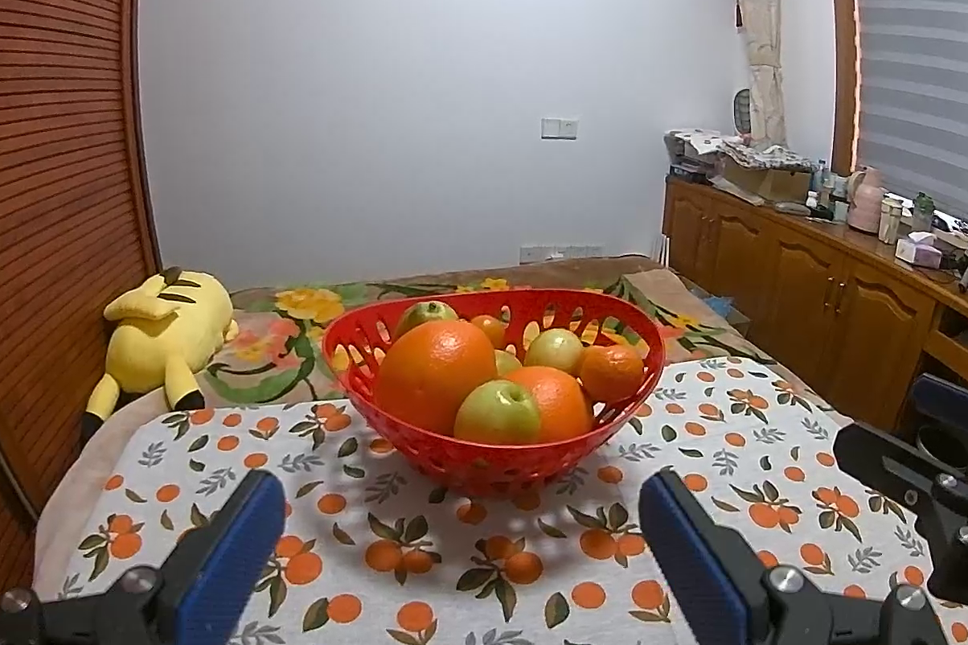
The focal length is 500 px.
1. Which of the green apple at [498, 415] or the yellow plush toy at [176, 320] would come nearer the other if slid leftward in the camera's view?
the green apple
2. Moving rightward in the image from the green apple at [498, 415], is the gripper heading toward or away from the yellow plush toy at [176, 320]?
away from
3. If the camera's view of one object were obstructed by the other after lining them up, which would be doing the obstructing, the large orange at [435, 363] or the yellow plush toy at [176, 320]?
the large orange
